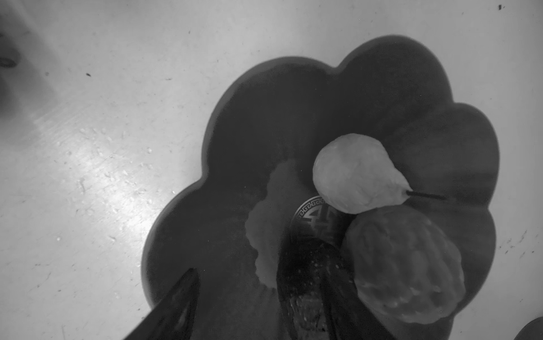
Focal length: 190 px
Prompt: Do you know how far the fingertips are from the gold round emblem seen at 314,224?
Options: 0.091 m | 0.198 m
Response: 0.091 m

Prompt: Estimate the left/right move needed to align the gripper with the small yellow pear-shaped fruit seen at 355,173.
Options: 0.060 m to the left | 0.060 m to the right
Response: 0.060 m to the right

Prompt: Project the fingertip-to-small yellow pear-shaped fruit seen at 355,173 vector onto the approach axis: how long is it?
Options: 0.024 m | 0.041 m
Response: 0.041 m

